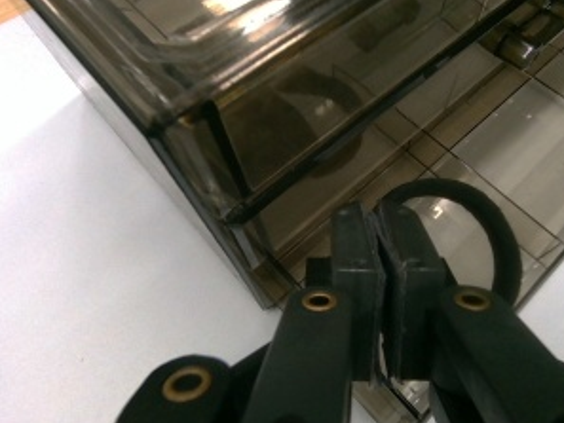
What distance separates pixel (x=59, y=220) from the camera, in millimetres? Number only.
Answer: 169
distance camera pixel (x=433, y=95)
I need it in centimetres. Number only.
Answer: 11.7
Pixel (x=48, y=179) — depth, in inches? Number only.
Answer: 7.0
